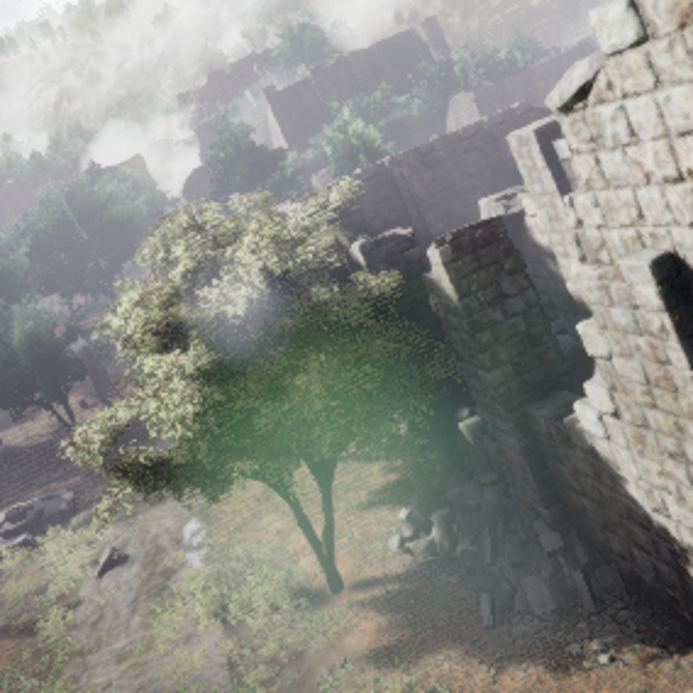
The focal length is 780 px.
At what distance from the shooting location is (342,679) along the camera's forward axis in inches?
581

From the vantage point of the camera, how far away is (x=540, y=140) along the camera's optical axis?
19.3m

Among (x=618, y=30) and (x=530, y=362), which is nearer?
(x=618, y=30)

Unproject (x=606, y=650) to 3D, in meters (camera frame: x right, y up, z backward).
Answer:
(3.56, -4.25, -13.34)

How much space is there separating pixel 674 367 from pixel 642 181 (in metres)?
2.09

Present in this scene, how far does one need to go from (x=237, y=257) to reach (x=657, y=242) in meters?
8.22

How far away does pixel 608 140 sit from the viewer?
8.96 m

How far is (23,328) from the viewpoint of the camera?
34.6 metres

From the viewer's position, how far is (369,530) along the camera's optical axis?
19.3 m

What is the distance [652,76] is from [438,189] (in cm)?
2201

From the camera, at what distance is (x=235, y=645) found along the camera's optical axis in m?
16.8

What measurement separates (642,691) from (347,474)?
11.1m

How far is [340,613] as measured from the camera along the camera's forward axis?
1665 cm

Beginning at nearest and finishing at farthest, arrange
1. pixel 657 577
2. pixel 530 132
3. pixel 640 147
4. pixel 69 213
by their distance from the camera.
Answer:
pixel 640 147
pixel 657 577
pixel 530 132
pixel 69 213

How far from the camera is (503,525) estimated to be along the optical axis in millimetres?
16409

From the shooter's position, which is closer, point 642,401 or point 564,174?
point 642,401

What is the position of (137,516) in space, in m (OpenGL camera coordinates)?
(-6.86, -5.32, -25.47)

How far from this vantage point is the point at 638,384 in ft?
34.1

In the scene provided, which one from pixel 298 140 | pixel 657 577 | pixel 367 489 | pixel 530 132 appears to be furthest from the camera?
pixel 298 140

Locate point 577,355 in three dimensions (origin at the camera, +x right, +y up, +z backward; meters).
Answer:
(4.90, 0.01, -19.10)

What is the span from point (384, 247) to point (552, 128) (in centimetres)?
498

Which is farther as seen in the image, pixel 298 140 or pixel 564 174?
pixel 298 140

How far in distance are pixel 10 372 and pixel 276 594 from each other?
21649mm
